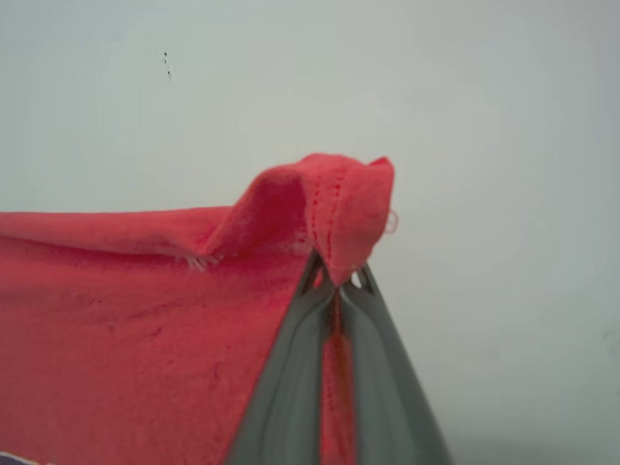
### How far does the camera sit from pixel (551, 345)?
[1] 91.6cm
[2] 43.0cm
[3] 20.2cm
2

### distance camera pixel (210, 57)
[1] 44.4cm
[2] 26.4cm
1

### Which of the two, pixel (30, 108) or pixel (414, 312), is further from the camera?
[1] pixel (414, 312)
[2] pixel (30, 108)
2

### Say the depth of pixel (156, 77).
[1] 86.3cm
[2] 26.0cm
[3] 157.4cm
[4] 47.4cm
4

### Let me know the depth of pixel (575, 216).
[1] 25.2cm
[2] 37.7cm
2

